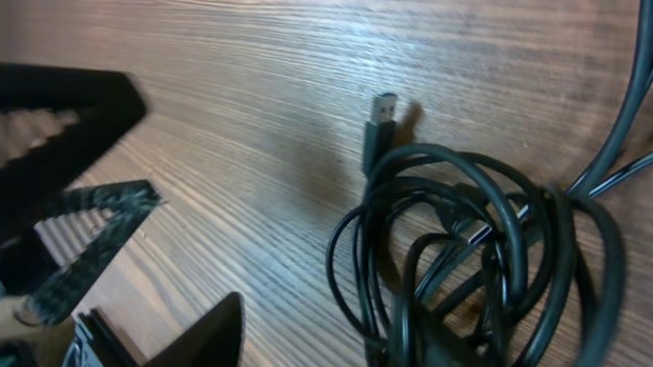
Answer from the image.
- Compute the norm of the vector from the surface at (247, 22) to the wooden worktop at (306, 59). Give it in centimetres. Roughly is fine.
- 6 centimetres
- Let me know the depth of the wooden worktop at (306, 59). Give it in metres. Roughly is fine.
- 0.19 metres
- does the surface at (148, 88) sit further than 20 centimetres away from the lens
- yes
